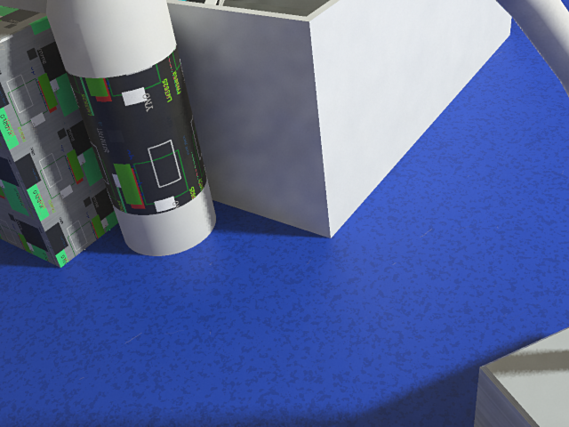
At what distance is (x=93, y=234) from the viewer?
0.523 meters

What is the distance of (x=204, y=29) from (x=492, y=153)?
26.9 centimetres

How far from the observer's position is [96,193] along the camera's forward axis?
1.685ft

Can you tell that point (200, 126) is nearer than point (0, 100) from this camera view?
No

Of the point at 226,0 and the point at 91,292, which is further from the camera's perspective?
the point at 226,0

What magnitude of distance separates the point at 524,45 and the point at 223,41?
416mm

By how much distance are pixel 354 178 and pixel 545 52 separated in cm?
31.4

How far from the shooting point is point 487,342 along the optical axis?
0.398 meters

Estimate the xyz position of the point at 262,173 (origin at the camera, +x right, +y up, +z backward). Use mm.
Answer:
(-17, 30, -497)

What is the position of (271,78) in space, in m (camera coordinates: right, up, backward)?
(-0.009, 0.090, -0.436)

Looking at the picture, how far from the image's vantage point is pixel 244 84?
454 mm

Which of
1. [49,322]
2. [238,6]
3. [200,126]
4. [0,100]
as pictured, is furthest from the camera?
[238,6]

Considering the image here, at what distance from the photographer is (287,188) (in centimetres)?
49.0

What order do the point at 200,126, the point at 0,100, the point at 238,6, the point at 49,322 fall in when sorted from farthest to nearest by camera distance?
the point at 238,6
the point at 200,126
the point at 49,322
the point at 0,100

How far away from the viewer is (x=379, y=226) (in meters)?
0.499

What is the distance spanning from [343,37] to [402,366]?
0.214 meters

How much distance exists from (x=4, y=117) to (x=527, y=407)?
0.358m

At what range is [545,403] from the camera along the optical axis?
0.299m

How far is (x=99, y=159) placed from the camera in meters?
0.465

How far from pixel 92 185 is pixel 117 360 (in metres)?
0.151

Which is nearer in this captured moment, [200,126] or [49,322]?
[49,322]

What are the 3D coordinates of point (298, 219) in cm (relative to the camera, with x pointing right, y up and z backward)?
(1.1, -0.4, -50.4)

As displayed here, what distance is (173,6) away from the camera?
450mm
